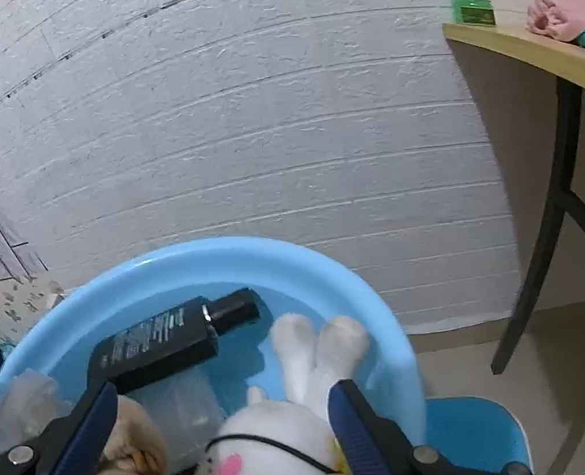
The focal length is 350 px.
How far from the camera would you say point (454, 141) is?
539 mm

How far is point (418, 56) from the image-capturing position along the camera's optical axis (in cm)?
46.2

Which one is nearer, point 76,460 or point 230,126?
point 76,460

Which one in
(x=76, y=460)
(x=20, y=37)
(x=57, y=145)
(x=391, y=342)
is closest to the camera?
(x=76, y=460)

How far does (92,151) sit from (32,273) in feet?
1.366

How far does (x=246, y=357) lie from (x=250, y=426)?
0.342 feet

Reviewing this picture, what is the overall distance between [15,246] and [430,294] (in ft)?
3.193

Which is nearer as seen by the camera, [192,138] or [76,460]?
[76,460]

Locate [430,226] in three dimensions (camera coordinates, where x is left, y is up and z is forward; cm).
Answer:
(-26.2, 2.7, 63.6)

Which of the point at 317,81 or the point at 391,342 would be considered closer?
the point at 391,342

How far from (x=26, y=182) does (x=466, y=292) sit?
0.973m

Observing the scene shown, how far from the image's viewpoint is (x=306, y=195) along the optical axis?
0.604m

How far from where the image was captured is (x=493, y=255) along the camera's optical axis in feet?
2.203

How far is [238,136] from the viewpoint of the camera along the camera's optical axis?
54.3 cm

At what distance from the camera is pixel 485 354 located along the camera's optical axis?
79.3 cm

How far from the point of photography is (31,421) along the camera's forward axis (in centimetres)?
10.5

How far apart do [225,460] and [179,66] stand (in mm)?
517

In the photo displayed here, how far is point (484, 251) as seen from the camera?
666mm

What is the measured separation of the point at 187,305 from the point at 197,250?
3.9cm

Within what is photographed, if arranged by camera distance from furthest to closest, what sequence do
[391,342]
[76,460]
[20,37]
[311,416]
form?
[20,37] > [391,342] > [311,416] > [76,460]

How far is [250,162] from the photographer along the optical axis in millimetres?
569

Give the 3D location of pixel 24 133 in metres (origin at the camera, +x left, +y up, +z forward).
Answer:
(0.479, 0.218, 0.500)

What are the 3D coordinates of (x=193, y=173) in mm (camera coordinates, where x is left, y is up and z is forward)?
(163, 111, 576)
